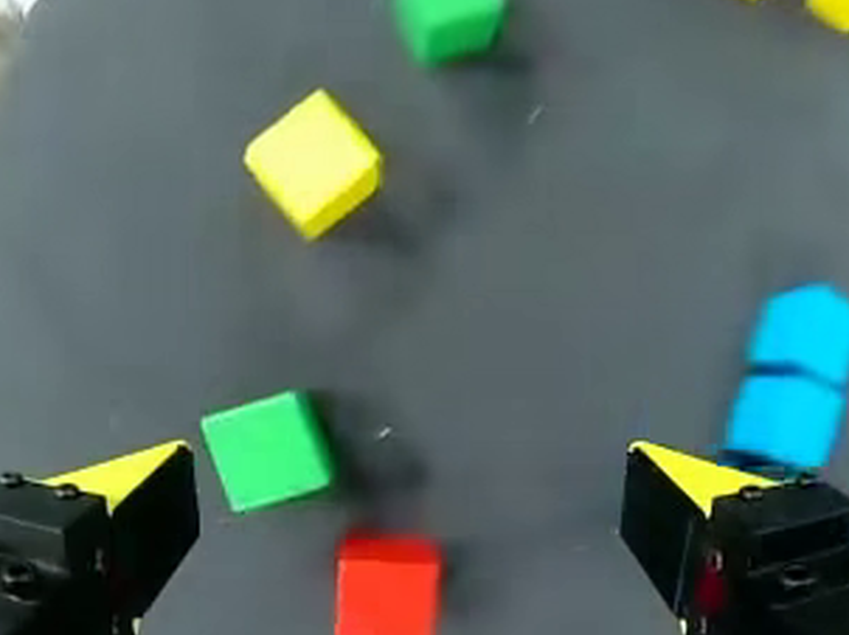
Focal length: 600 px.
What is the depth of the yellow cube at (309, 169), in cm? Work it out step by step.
Actual span ≈ 3.3 cm
Endpoints: (274, 198), (359, 129)
Span in the image = √((359 − 274)² + (198 − 129)²) = 109 px
Depth = focal length × actual span ÷ span in the image = 600 × 3.3 ÷ 109 = 18.2 cm
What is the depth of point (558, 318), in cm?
20.4
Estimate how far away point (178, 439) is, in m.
0.184
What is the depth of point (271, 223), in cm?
20.2
